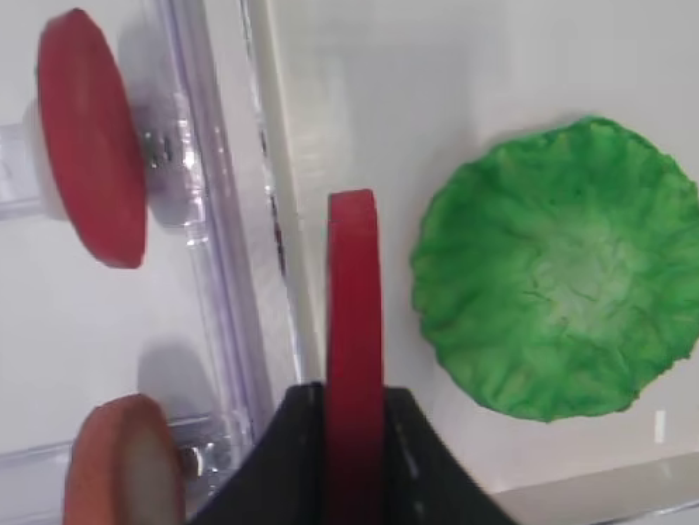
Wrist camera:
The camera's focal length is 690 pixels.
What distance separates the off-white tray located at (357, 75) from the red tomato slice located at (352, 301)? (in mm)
178
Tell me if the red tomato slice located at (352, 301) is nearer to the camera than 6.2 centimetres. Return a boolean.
False
